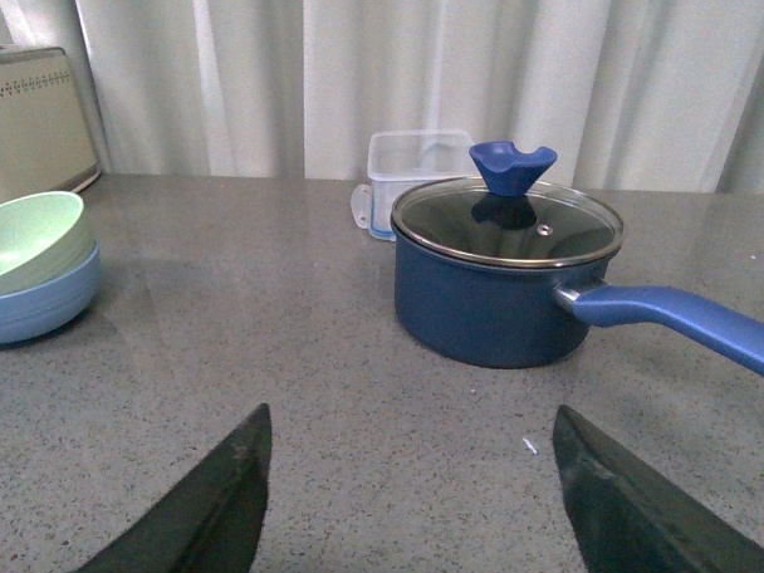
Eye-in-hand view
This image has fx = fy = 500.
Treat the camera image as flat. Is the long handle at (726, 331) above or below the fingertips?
above
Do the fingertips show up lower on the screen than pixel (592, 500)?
no
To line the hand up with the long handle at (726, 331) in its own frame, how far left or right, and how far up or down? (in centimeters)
right 16.3 centimeters / down 5.7 centimeters
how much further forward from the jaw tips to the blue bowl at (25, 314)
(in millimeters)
roughly 230 millimeters
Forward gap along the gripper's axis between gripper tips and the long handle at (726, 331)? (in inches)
roughly 4.7 inches
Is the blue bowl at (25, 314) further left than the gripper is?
yes
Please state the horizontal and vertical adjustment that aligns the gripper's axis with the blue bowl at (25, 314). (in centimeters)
left 25.2 centimeters / down 11.6 centimeters
